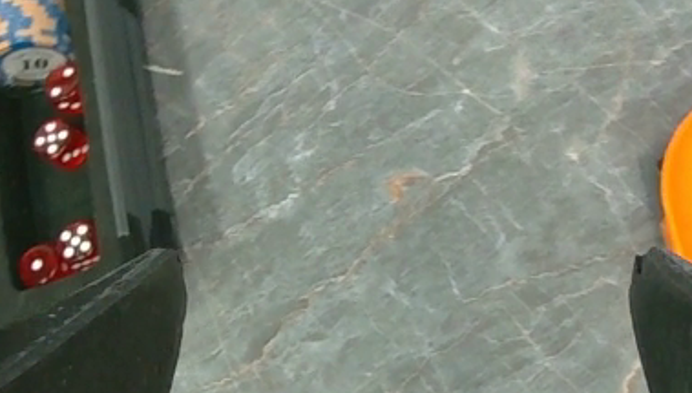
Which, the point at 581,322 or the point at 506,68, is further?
the point at 506,68

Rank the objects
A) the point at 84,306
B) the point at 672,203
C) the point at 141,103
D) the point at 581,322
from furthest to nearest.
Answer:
1. the point at 141,103
2. the point at 581,322
3. the point at 672,203
4. the point at 84,306

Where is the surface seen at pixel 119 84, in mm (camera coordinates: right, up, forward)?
(-105, 52, 378)

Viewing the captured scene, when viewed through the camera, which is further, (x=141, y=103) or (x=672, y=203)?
(x=141, y=103)

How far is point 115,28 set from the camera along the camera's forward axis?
391 millimetres

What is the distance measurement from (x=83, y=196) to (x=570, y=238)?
222mm

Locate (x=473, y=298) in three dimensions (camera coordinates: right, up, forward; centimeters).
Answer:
(5.7, -4.5, 34.5)

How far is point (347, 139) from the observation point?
15.02 inches

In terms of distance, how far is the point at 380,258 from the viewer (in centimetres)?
36.1

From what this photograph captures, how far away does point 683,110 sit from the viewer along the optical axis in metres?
0.342

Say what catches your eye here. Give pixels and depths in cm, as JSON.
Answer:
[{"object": "case", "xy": [110, 99], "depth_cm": 36.4}]

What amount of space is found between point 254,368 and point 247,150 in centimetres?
10.5

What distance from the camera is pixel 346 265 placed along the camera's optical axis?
0.365m

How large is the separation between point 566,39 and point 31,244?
0.263m

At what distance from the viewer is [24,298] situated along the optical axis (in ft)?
1.126

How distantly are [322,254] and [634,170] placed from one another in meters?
0.147

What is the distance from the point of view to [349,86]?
389mm

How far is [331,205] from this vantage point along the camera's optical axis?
374 mm
